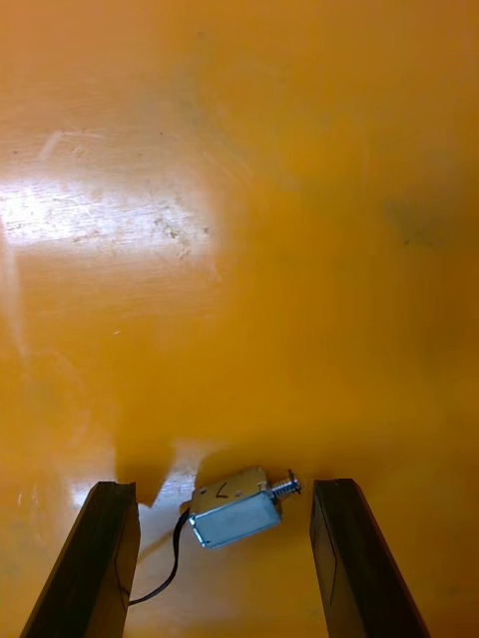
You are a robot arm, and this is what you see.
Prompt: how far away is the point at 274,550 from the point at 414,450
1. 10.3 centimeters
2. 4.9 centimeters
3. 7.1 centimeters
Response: 2

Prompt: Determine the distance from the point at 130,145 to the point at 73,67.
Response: 2.0 centimeters

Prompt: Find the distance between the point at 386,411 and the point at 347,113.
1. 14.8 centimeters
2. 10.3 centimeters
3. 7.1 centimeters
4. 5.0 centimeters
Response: 3

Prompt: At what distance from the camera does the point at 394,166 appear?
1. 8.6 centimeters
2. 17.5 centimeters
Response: 1

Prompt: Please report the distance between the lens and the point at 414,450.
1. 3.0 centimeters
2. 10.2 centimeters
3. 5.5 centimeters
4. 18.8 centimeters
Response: 2

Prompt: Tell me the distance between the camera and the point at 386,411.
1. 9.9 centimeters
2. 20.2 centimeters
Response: 1

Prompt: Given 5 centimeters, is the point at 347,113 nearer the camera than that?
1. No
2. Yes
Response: 1

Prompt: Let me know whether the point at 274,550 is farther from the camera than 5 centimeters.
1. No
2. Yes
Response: 2

